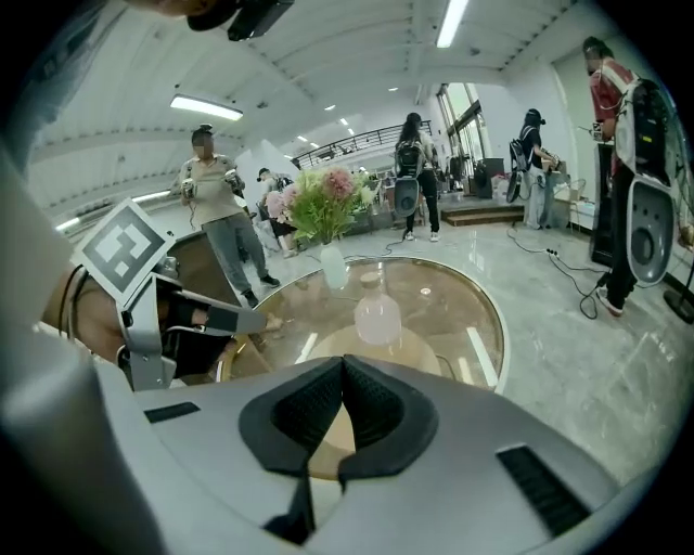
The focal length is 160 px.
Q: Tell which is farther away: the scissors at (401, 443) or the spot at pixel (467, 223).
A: can't see any scissors
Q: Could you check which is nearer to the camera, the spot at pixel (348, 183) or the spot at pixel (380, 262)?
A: the spot at pixel (348, 183)
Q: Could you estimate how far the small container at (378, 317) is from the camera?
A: 25 centimeters
